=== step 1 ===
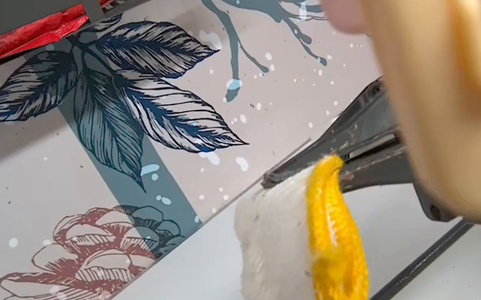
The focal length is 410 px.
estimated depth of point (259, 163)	77.0 cm
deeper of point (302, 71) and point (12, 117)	point (302, 71)
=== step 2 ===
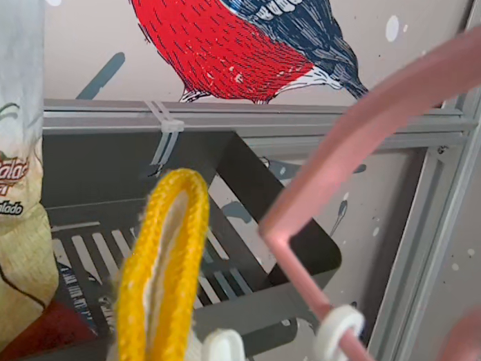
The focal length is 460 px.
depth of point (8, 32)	16.8 cm
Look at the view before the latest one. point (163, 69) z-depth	66.9 cm
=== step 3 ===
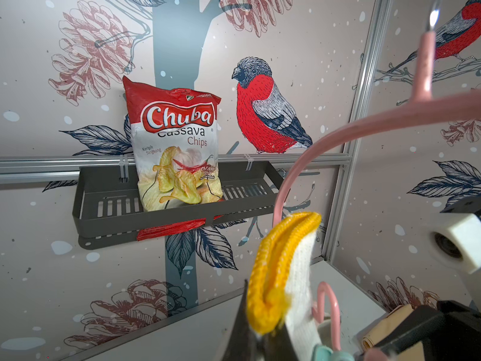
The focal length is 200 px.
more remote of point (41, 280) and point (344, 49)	point (344, 49)
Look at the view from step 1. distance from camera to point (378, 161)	13.8 cm
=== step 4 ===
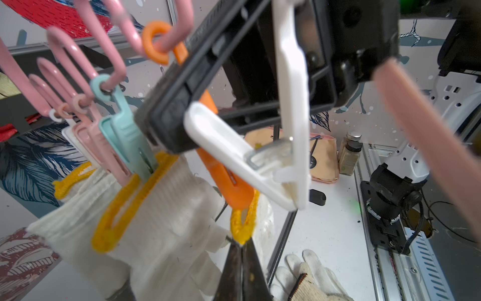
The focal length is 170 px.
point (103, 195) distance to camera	11.6 cm
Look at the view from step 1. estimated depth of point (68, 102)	61.2 cm
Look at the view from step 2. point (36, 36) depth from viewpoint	18.8 cm
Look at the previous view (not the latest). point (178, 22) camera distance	42.6 cm
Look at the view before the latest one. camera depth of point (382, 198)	67.4 cm
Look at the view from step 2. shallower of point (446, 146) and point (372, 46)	point (372, 46)
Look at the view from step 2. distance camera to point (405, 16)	55.2 cm
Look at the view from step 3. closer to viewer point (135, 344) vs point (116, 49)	point (116, 49)
